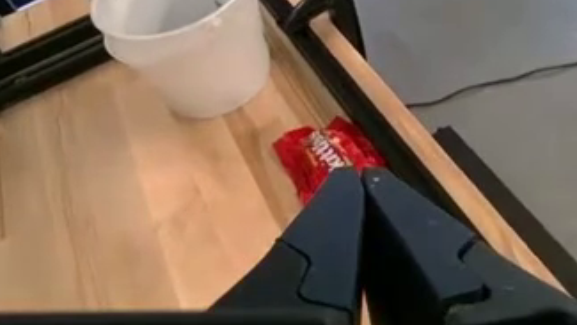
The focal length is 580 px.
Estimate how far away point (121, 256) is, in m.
0.450
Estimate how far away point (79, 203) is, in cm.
49.7
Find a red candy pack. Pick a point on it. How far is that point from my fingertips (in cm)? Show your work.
Where the fingertips would meet: pixel (367, 191), depth ≈ 10.9 cm
Red candy pack: pixel (313, 151), depth ≈ 46.1 cm
Ahead = object depth - fingertip depth = 46.1 - 10.9 = 35.2 cm
Right of the fingertips ≈ -0.9 cm
Down from the fingertips ≈ 2.8 cm
Distance = √(ahead² + right² + down²) = √(35.2² + (-0.9)² + 2.8²) = 35.3 cm
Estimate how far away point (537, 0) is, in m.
1.821
